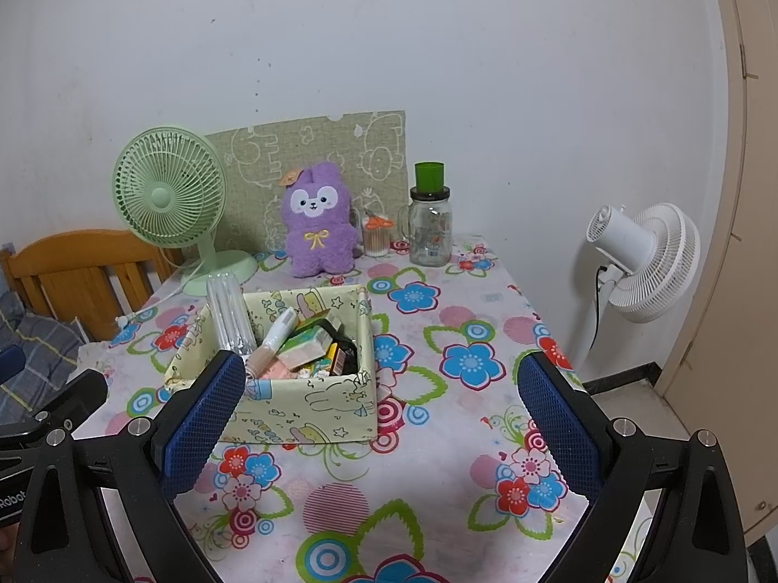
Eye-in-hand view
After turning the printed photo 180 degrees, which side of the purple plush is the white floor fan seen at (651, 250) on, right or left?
left
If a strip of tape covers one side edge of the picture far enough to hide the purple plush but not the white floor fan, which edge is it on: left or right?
left
